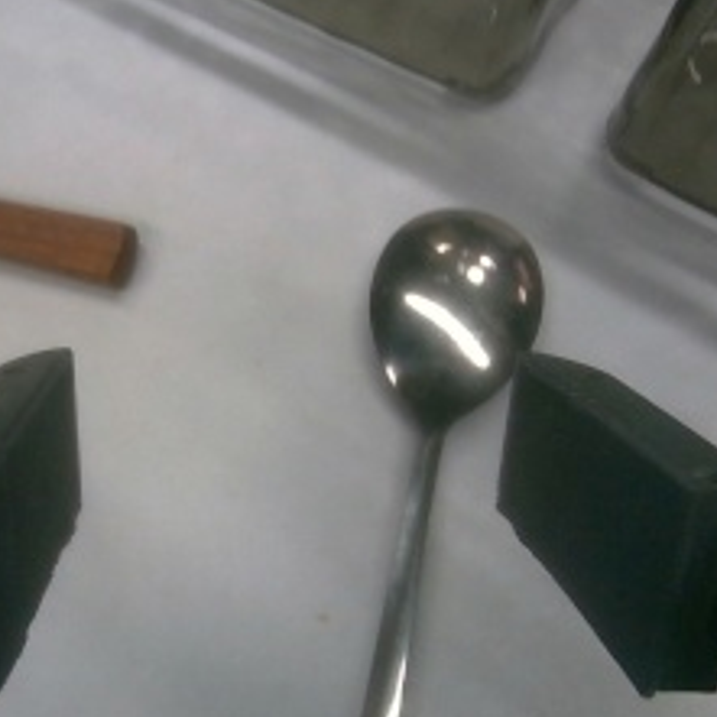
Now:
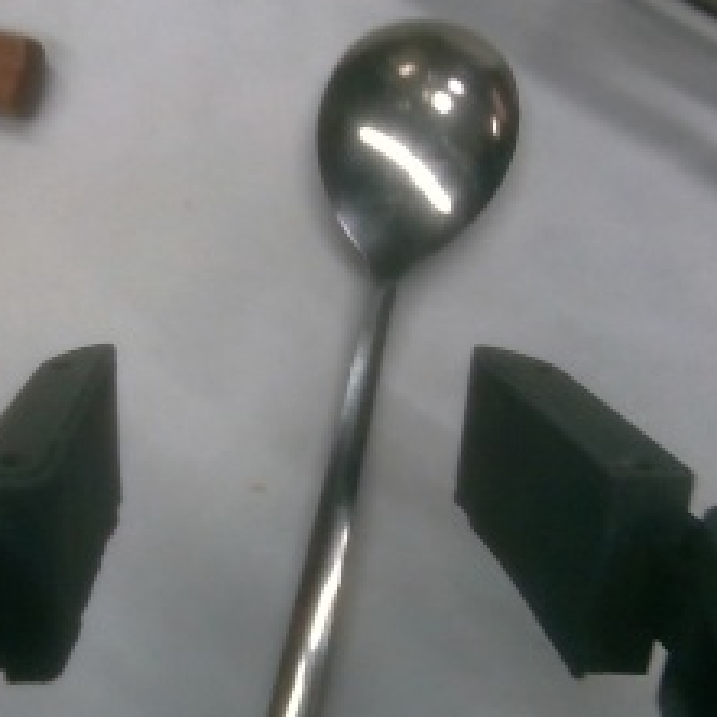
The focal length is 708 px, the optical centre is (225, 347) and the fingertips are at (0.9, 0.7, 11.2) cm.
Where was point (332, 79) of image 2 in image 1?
[382, 256]
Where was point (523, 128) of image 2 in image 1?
[548, 297]
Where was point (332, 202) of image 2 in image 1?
[382, 359]
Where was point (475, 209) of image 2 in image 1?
[509, 367]
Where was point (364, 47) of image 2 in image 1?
[408, 229]
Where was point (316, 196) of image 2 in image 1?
[369, 356]
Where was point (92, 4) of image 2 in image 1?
[177, 196]
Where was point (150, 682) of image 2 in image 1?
out of view
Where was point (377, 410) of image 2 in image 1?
[431, 544]
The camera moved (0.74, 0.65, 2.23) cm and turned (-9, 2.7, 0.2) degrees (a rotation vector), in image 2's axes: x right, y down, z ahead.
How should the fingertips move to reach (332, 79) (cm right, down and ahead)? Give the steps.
Match in image 1: (382, 256)
Lens distortion: small
Corrected for the turn = (382, 256) rotated by (9, -2.7, -0.2) degrees = (351, 141)
Parallax in y = 141 - 79 = 62 px
Pixels from centre = 141 - 347 = -206 px
Depth = (focal length · move down - pixels from centre · move ahead) / parallax = (708 · 0.65 - (-206) · 2.23) / 62 = (460.2 - (-459.38)) / 62 = 919.58 / 62 = 14.8 cm
Right of the camera = (x - centre x) · depth / focal length = (332 - 225) · 14.8 / 708 = 2.2 cm
Down from the camera = (y - centre y) · depth / focal length = (79 - 347) · 14.8 / 708 = -5.6 cm
From the fingertips = (right, down, depth) - fingertips = (2.2, -5.6, 14.8) - (0.9, 0.7, 11.2) = (1.3, -6.3, 3.6) cm
Between the fingers? no
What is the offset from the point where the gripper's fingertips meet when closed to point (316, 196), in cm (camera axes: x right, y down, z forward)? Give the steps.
Match in image 1: (369, 356)
Lens distortion: small
Corrected for the turn = (369, 356) rotated by (9, -2.7, -0.2) degrees = (336, 244)
Parallax in y = 244 - 196 = 48 px
Pixels from centre = 244 - 347 = -103 px
Depth = (focal length · move down - pixels from centre · move ahead) / parallax = (708 · 0.65 - (-103) · 2.23) / 48 = (460.2 - (-229.69)) / 48 = 689.89 / 48 = 14.4 cm
Right of the camera = (x - centre x) · depth / focal length = (316 - 225) · 14.4 / 708 = 1.9 cm
Down from the camera = (y - centre y) · depth / focal length = (196 - 347) · 14.4 / 708 = -3.1 cm
From the fingertips = (right, down, depth) - fingertips = (1.9, -3.1, 14.4) - (0.9, 0.7, 11.2) = (1.0, -3.8, 3.2) cm
Between the fingers? no
